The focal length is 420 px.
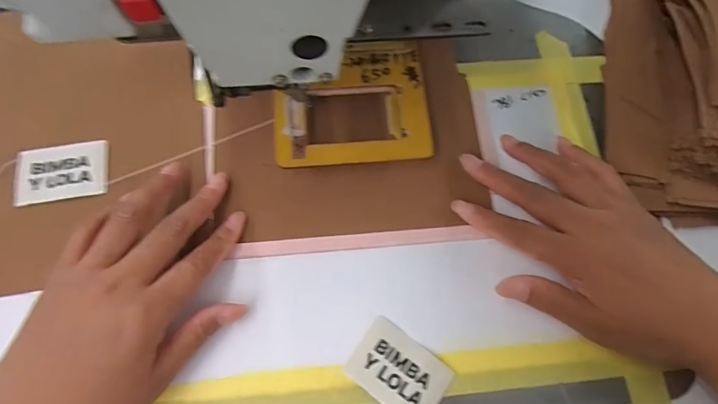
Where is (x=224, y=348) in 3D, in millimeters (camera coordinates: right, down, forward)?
(-82, 89, 252)

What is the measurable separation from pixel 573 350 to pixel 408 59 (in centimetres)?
22.5

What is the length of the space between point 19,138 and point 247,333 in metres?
0.257

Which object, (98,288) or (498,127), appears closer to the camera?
(98,288)

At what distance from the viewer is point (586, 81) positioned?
327 mm

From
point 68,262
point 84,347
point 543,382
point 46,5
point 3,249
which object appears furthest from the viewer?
point 3,249

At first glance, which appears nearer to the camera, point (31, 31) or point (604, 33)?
point (31, 31)

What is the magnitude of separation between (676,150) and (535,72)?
0.113 m

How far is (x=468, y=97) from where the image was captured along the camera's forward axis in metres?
0.319

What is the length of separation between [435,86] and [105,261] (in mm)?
250

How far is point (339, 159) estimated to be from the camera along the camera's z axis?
11.06 inches

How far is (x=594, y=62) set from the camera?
0.330m

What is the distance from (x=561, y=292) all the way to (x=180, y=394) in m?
0.231

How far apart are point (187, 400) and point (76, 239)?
0.371 ft

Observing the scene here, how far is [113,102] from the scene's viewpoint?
403 mm

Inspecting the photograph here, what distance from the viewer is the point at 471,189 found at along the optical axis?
29.1cm

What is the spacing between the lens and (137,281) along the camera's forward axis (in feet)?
0.738

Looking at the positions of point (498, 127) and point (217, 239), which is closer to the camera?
point (217, 239)

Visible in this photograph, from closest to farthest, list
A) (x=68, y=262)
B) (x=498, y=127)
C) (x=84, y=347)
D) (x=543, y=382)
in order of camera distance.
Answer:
(x=84, y=347) → (x=68, y=262) → (x=543, y=382) → (x=498, y=127)

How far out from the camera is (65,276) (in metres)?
0.226

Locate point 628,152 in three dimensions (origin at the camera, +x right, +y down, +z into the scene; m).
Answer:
(0.192, -0.035, 0.296)

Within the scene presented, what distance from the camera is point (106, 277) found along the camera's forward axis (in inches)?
8.77

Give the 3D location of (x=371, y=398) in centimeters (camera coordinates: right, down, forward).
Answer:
(0.8, 11.6, 24.6)
